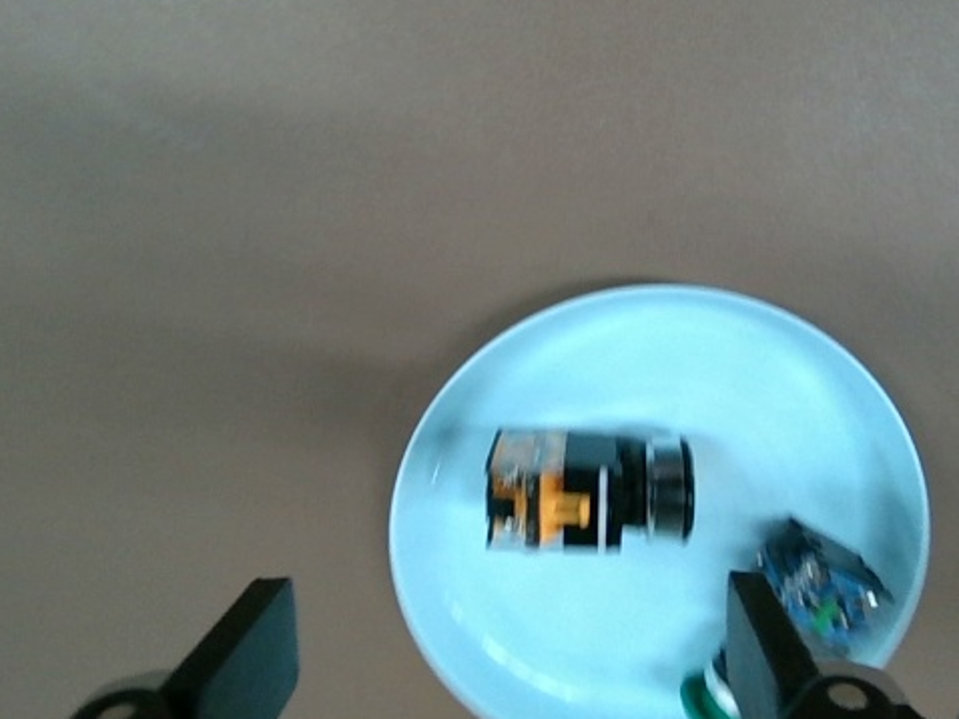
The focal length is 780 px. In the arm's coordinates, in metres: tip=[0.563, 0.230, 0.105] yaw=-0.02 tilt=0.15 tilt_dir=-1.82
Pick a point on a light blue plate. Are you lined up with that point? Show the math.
Light blue plate: pixel (568, 647)
Spot straight below the gripper: (545, 403)
Error right in the picture ≈ 0.006 m
Error up in the picture ≈ -0.097 m
Picture right, in the arm's axes = (cos(yaw), sin(yaw)) = (cos(-0.02), sin(-0.02)) = (1.000, -0.020)
Picture up, in the arm's axes = (-sin(yaw), cos(yaw)) = (0.020, 1.000)
Move = error right · picture right + error up · picture up = 0.006 · (1.000, -0.020) + (-0.097) · (0.020, 1.000) = (0.004, -0.097) m
Target = tip + move = (0.563, 0.230) + (0.004, -0.097) = (0.567, 0.133) m
Distance to move = √(0.004² + (-0.097)²) = 0.097 m
Lined up (within 0.02 m)? 0.097 ≥ 0.02, so no
